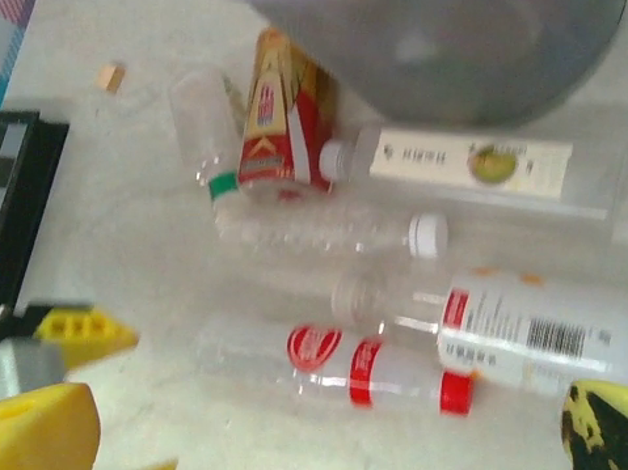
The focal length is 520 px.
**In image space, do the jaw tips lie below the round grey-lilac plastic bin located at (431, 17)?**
Yes.

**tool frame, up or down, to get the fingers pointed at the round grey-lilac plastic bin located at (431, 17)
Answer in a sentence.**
In the gripper's frame, pointing straight at the round grey-lilac plastic bin located at (431, 17) requires the gripper to move up.

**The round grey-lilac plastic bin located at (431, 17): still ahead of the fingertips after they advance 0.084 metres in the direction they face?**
yes

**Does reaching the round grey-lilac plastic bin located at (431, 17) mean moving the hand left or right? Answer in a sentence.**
From the hand's current position, the round grey-lilac plastic bin located at (431, 17) is to the right.

